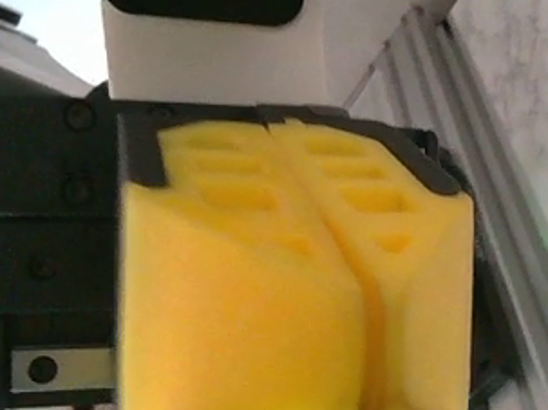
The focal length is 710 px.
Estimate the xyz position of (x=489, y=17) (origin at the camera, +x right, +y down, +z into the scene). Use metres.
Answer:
(0.161, -0.141, 0.523)

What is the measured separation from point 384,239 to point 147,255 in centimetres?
3.0

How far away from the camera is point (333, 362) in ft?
0.250

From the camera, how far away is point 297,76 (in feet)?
0.505

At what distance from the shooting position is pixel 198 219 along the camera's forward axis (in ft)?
0.287

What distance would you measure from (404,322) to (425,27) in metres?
0.605

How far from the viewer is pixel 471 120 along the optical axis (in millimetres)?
507

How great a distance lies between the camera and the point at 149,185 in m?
0.096

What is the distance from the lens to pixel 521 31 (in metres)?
0.473

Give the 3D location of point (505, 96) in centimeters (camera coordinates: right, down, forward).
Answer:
(15.4, -7.2, 46.5)

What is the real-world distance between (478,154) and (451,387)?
1.341 feet

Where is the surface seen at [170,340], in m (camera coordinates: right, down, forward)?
(-0.012, 0.017, 0.088)

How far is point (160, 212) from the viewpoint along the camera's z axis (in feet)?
0.294

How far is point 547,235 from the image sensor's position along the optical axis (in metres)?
0.380

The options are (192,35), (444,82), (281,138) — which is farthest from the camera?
(444,82)

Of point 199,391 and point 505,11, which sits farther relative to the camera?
point 505,11

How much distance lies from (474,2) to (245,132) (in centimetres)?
48.3

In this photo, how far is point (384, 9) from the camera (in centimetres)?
67.2

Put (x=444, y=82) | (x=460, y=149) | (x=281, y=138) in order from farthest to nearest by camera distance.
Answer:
(x=444, y=82), (x=460, y=149), (x=281, y=138)

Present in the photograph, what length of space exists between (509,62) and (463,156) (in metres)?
0.071

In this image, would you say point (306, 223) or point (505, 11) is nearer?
point (306, 223)
